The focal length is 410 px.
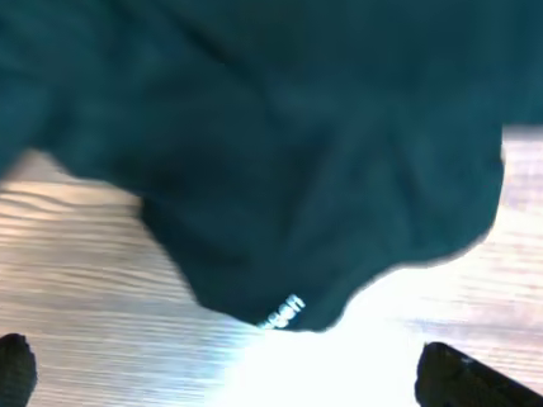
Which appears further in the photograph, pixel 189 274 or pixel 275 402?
pixel 275 402

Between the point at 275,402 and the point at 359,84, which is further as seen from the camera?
the point at 275,402

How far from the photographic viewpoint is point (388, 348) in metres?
0.25

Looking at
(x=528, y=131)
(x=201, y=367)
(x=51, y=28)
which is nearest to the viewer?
(x=51, y=28)

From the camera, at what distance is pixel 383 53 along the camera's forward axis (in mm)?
219

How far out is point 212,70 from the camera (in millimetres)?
216

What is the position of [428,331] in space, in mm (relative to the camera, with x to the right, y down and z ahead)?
(91, 75, 250)

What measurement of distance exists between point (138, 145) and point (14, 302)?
13.0 cm

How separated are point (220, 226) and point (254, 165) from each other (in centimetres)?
3.8

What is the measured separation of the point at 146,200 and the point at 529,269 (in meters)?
0.22

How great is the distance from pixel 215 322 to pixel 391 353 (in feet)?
0.35

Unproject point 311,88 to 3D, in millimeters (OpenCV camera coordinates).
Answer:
(20, -60, 221)

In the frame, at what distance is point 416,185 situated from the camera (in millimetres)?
233

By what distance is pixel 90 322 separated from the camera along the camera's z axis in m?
0.24

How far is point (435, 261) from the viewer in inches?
9.55

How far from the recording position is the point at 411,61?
220 mm

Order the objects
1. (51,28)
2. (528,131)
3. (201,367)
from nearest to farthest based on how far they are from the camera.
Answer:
1. (51,28)
2. (528,131)
3. (201,367)

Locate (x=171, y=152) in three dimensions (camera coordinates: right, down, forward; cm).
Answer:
(-5.4, -2.8, 22.1)

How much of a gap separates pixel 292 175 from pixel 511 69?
122 millimetres

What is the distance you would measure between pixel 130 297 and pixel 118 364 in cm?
4.7

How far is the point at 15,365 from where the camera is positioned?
0.08m

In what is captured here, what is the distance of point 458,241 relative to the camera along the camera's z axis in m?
0.24
